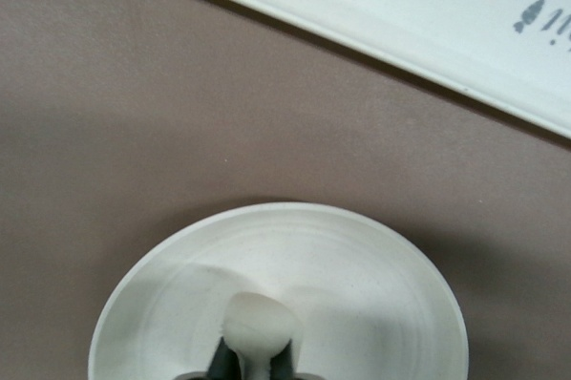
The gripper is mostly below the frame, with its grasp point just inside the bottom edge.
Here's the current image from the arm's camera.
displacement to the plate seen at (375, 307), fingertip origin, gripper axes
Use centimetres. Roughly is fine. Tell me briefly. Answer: Approximately 6 cm right, 2 cm up and 3 cm forward.
